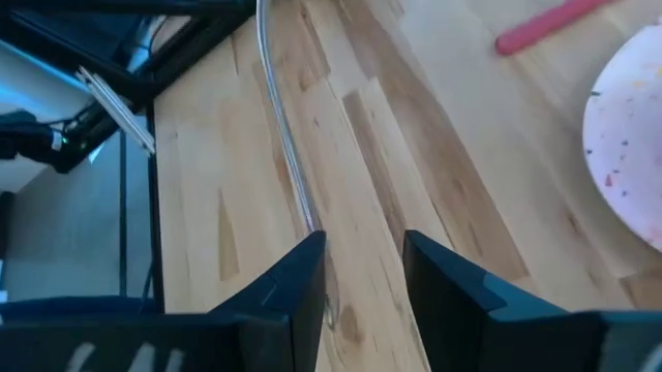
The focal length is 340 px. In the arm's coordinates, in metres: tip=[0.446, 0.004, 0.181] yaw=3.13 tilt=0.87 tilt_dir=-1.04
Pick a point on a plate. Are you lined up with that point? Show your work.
Plate: pixel (624, 104)
Where the gripper would land if lowered vertically: (475, 285)
Error right in the image ≈ 0.121 m
Error up in the image ≈ 0.122 m
Image right, in the arm's axes = (cos(yaw), sin(yaw)) = (cos(3.13), sin(3.13)) = (-1.000, 0.012)
Image up, in the arm's axes = (-sin(yaw), cos(yaw)) = (-0.012, -1.000)
Move = error right × image right + error up × image up = 0.121 × (-1.000, 0.012) + 0.122 × (-0.012, -1.000) = (-0.122, -0.121) m
Target = tip + move = (0.446, 0.004) + (-0.122, -0.121) = (0.324, -0.117) m
Distance to move = √((-0.122)² + (-0.121)²) = 0.172 m
Lined up (within 0.02 m)? 0.172 ≥ 0.02, so no
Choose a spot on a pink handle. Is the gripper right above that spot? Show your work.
Pink handle: pixel (520, 36)
Where the gripper would land if lowered vertically: (475, 285)
Error right in the image ≈ 0.069 m
Error up in the image ≈ 0.212 m
Image right, in the arm's axes = (cos(yaw), sin(yaw)) = (cos(3.13), sin(3.13)) = (-1.000, 0.012)
Image up, in the arm's axes = (-sin(yaw), cos(yaw)) = (-0.012, -1.000)
Move = error right × image right + error up × image up = 0.069 × (-1.000, 0.012) + 0.212 × (-0.012, -1.000) = (-0.072, -0.211) m
Target = tip + move = (0.446, 0.004) + (-0.072, -0.211) = (0.374, -0.207) m
Distance to move = √((-0.072)² + (-0.211)²) = 0.223 m
Lined up (within 0.02 m)? 0.223 ≥ 0.02, so no
